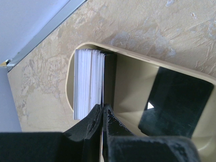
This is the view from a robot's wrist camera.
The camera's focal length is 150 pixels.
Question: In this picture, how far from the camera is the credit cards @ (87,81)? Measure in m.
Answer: 0.145 m

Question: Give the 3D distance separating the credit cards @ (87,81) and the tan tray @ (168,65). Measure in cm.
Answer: 8.4 cm

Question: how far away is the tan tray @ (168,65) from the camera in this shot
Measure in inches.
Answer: 5.8 in

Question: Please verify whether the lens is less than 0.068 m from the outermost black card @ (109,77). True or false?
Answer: False

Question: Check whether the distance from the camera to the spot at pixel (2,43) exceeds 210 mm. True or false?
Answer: True

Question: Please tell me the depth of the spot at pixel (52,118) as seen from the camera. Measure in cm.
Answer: 31.6 cm

